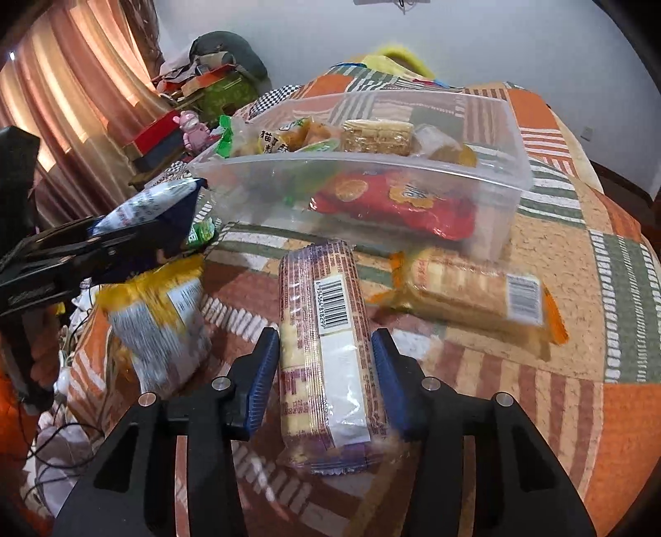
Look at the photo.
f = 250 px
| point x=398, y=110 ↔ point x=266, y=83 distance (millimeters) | 1765 |
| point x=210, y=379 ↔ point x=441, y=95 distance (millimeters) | 288 |
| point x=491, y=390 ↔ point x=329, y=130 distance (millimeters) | 255 |
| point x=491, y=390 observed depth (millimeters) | 94 |
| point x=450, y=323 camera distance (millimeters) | 120 |
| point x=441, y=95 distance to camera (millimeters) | 170 |
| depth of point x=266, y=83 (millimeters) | 1413 |
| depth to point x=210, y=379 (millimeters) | 136 |
